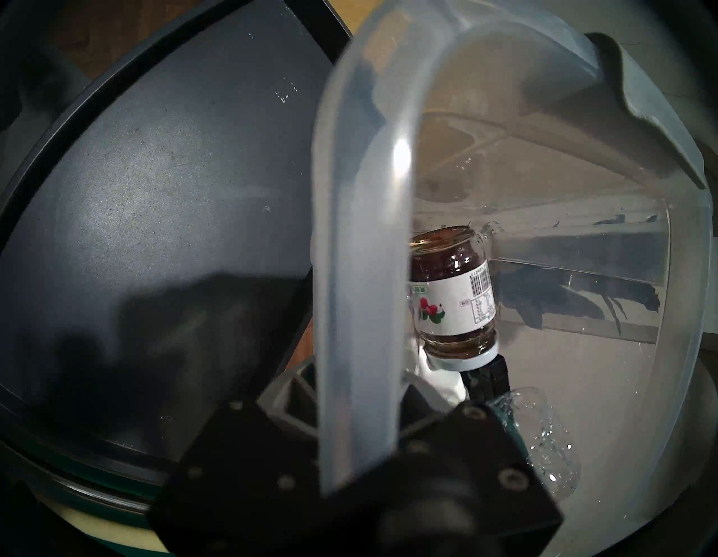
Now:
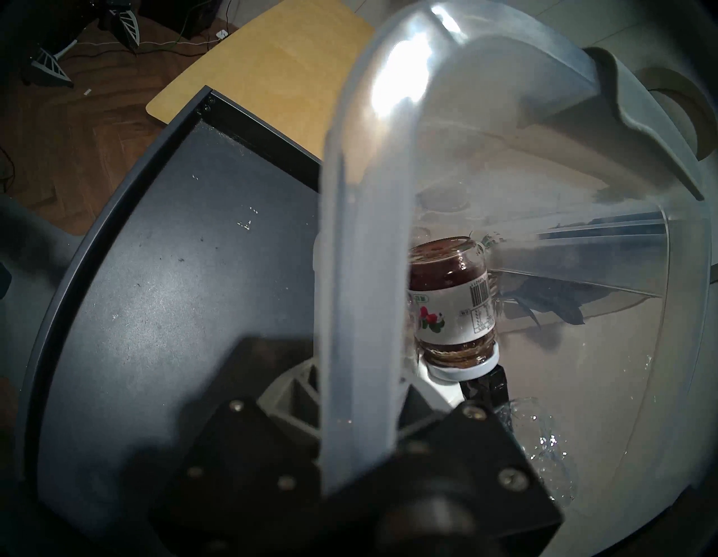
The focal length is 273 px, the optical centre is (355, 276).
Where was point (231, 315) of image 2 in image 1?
[242, 175]
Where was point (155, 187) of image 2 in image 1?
[211, 29]
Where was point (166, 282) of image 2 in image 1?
[192, 118]
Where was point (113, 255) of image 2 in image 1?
[152, 74]
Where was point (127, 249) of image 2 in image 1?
[167, 73]
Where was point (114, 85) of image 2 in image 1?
out of view
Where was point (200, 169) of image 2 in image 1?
[258, 29]
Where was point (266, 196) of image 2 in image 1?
[309, 80]
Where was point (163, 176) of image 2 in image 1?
[223, 23]
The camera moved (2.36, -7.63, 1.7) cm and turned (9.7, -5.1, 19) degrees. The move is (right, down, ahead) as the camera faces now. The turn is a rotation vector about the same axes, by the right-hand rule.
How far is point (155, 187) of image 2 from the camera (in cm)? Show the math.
In image 1: (211, 29)
Lens distortion: too large to triangulate
Depth by eye ≈ 33.5 cm
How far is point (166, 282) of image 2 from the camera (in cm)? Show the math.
In image 1: (192, 118)
Lens distortion: too large to triangulate
Depth by eye ≈ 32.1 cm
